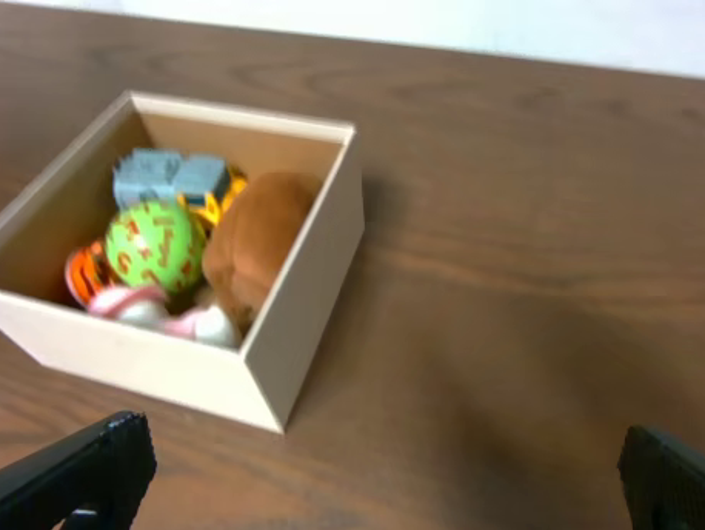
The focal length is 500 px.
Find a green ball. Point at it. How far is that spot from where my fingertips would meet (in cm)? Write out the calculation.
Where the fingertips would meet: at (380, 458), depth ≈ 9.5 cm
Green ball: at (156, 236), depth ≈ 33.0 cm
Ahead = object depth - fingertip depth = 33.0 - 9.5 = 23.5 cm
Right of the fingertips ≈ -14.9 cm
Down from the fingertips ≈ -6.1 cm
Distance = sqrt(ahead^2 + right^2 + down^2) = sqrt(23.5^2 + (-14.9)^2 + (-6.1)^2) = 28.5 cm
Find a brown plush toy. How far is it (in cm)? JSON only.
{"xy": [254, 233], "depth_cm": 31.5}
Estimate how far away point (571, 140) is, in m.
0.49
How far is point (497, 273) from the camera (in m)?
0.40
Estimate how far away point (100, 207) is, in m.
0.37
